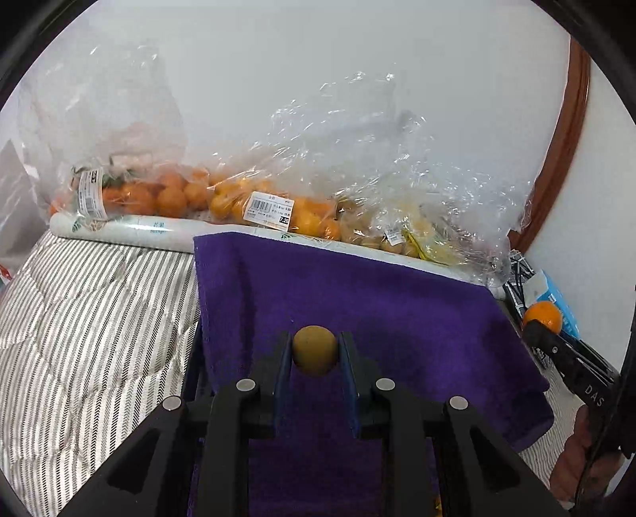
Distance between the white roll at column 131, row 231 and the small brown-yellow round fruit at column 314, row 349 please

Roughly 21.6 cm in a straight line.

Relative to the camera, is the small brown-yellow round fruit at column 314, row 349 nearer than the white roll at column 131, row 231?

Yes.

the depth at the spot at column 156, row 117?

Roughly 17.2 cm.

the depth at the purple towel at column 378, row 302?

That's 23.6 cm.

